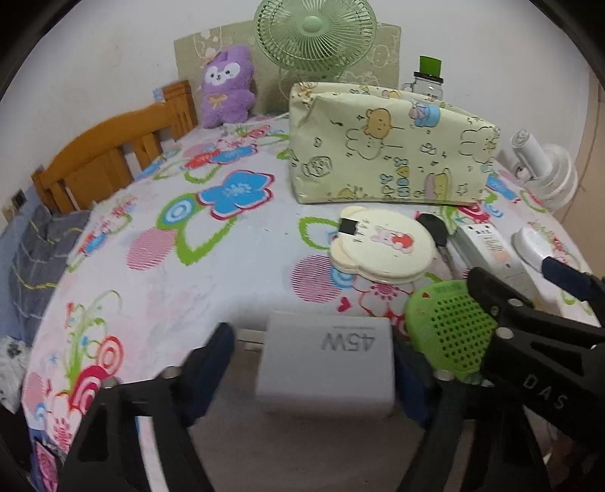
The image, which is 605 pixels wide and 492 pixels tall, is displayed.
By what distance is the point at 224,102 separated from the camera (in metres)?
0.406

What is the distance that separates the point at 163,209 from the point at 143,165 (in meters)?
0.558

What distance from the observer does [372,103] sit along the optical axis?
0.129m

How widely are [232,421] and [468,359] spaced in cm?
12.8

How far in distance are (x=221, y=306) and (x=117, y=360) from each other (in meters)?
0.088

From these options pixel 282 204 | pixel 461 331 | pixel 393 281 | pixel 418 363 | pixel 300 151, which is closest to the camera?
pixel 418 363

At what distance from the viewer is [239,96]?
408 millimetres

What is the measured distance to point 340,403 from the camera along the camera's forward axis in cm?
7.7

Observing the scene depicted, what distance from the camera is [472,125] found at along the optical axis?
0.431ft

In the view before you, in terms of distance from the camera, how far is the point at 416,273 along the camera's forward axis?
0.140m

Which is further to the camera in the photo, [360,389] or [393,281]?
[393,281]

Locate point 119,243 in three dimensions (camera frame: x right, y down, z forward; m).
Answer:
(-0.195, -0.023, 0.188)

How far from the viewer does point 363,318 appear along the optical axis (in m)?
0.102

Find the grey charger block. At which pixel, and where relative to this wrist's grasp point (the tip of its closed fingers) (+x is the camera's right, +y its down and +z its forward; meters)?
(327, 365), offset (0.009, 0.006, -0.043)

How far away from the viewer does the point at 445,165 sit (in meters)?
0.165

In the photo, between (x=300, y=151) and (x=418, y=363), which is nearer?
(x=418, y=363)

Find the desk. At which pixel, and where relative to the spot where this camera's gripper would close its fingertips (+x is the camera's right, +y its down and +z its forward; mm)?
(182, 288), offset (-87, -18, 18)

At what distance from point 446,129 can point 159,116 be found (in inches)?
26.63

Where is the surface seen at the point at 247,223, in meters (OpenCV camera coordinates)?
(-0.048, -0.035, 0.191)
